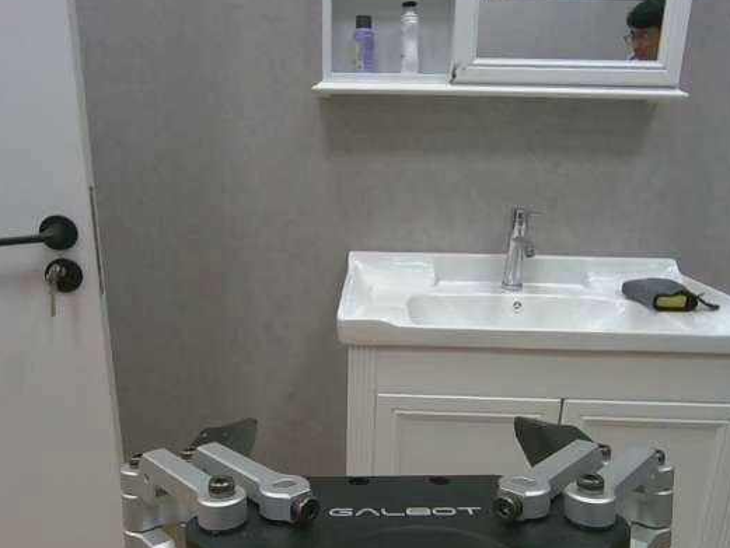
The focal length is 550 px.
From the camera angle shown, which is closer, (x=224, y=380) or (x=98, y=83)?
(x=98, y=83)

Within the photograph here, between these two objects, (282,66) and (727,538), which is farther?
(282,66)

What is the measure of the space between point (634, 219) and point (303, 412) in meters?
0.987

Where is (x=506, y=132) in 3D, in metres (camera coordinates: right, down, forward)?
(0.334, -0.334, 1.324)

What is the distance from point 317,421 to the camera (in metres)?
1.507

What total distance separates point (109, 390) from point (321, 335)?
2.145ft

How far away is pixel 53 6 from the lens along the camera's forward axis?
0.762 metres

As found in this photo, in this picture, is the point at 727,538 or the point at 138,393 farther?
the point at 138,393

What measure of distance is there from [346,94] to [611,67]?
561 millimetres

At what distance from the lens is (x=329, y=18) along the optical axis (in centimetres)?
118.6

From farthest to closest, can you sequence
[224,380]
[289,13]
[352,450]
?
1. [224,380]
2. [289,13]
3. [352,450]

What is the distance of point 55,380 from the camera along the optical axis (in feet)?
2.829

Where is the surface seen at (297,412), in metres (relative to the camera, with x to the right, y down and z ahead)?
(-0.186, 0.383, 1.502)

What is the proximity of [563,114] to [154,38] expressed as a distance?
0.971 m

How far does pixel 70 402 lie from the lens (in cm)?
87.3

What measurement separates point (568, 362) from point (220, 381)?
926 millimetres

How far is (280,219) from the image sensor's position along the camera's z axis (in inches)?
54.42

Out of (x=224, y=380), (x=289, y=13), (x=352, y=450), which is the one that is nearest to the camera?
(x=352, y=450)

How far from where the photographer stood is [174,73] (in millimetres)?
1313

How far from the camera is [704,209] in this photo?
135.7 centimetres

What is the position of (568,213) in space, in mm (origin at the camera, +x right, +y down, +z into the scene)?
(497, -147, 1364)

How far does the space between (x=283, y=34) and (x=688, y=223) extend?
1.074m

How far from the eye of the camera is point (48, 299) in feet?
2.739
